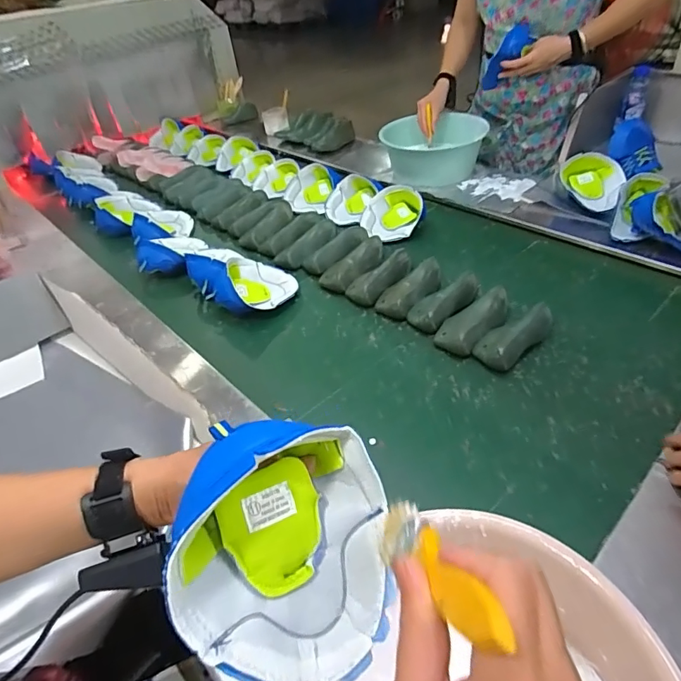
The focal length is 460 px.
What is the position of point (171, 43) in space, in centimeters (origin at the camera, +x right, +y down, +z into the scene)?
(-73.4, -129.3, 201.2)

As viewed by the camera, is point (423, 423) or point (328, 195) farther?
point (328, 195)

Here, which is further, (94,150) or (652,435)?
(94,150)

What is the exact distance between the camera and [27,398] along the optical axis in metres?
0.83

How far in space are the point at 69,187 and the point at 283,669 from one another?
1692mm

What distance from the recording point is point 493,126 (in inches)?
56.62

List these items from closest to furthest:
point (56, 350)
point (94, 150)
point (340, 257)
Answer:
point (56, 350) → point (340, 257) → point (94, 150)

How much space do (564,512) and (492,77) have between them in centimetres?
116.9

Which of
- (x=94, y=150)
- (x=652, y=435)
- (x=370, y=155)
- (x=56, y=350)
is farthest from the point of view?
(x=94, y=150)

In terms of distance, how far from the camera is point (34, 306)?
924 millimetres

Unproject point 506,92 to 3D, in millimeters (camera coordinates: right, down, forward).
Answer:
(491, -733, 1332)

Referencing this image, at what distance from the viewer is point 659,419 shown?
0.69 metres

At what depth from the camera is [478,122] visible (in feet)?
4.73

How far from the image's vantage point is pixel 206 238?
1.34m

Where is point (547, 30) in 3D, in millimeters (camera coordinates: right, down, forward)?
(550, -823, 1189)

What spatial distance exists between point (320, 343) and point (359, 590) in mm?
587

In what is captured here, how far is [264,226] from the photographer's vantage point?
1212 mm

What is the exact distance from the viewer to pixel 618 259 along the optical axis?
3.318 ft

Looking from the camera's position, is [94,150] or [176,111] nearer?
[94,150]

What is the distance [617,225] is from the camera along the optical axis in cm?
103.0

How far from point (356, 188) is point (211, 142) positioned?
0.82 m

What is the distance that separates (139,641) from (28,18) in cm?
201.4

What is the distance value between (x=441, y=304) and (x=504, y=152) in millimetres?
859
